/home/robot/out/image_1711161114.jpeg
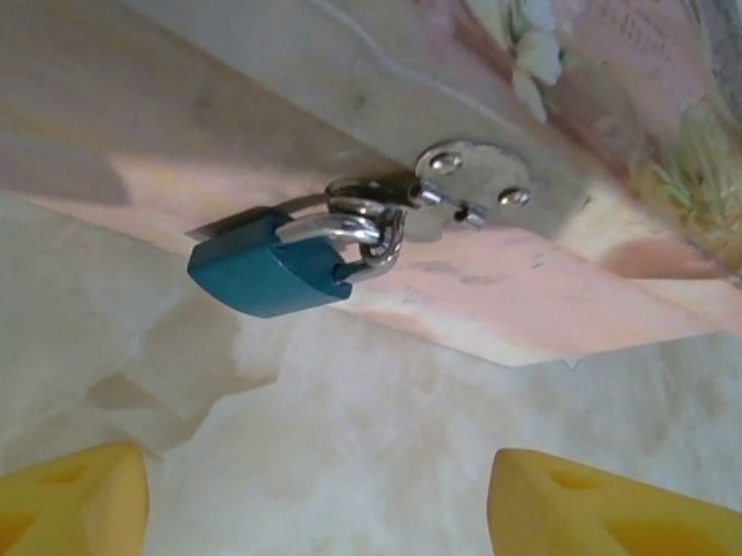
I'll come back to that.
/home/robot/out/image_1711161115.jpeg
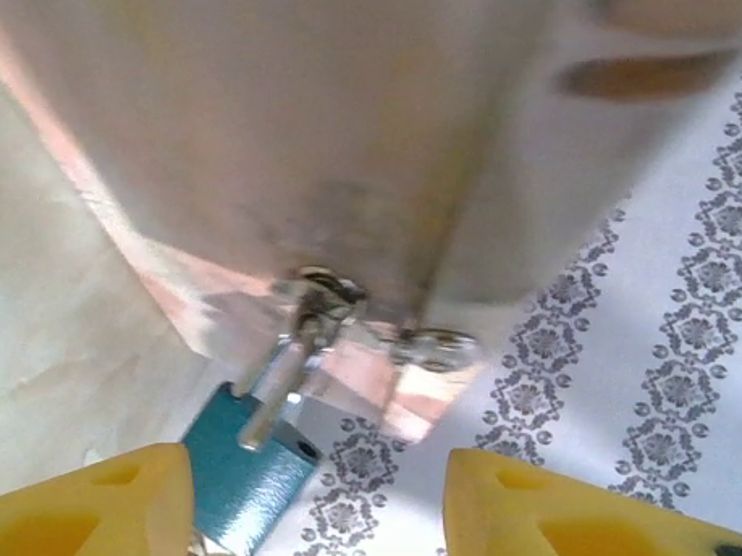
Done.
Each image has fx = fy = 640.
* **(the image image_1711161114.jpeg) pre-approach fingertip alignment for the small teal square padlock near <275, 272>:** 0.8 cm to the left; 1.6 cm up
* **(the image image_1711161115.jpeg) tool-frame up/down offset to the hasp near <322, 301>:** 1.5 cm up
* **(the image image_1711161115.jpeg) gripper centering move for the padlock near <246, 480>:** 1.3 cm to the left; 2.1 cm down
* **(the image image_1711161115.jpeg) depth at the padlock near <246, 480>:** 12.0 cm
